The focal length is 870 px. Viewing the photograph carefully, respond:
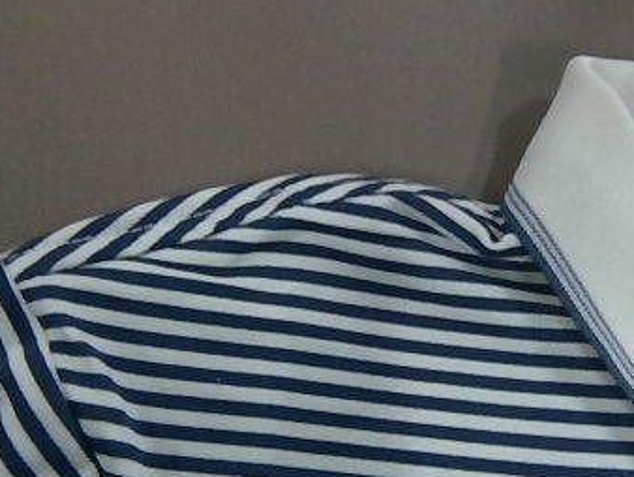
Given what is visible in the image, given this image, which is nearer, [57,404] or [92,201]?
[57,404]

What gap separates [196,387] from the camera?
0.190 meters

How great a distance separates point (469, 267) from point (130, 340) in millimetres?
78

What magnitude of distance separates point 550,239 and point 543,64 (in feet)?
0.180

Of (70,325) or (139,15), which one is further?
(139,15)

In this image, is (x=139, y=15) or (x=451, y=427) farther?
(x=139, y=15)

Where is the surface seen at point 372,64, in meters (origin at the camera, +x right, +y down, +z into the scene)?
(0.014, -0.044, 0.220)

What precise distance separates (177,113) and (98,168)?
0.022 m

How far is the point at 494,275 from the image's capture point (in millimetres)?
205

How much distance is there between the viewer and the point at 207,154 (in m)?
0.208

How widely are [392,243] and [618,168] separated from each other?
0.186 feet

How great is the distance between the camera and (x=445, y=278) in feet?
0.665

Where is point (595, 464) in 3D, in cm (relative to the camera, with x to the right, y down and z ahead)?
(6.4, 5.2, 19.6)

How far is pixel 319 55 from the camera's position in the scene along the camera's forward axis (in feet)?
0.718

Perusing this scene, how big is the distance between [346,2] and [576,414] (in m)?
0.117

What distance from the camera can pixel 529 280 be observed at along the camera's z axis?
20.6cm

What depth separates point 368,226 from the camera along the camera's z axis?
7.86 inches

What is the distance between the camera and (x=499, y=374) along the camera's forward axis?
0.200 m

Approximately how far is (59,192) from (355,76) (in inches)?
2.97

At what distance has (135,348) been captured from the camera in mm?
190

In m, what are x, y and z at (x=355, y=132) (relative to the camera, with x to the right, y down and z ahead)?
(0.009, -0.026, 0.214)
